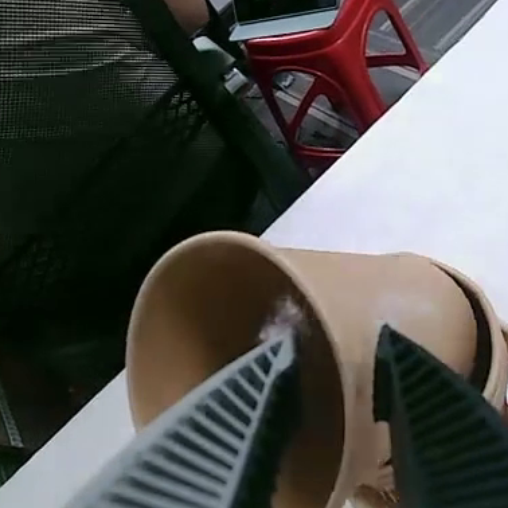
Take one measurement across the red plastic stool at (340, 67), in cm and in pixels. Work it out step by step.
Real size ≈ 37.3 cm
Edge pixels: (273, 114), (405, 23)
Apparent size = √((405 − 273)² + (114 − 23)²) = 160 px
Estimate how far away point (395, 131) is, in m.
0.507
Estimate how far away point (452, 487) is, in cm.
8.8
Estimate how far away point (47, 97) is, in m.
0.627
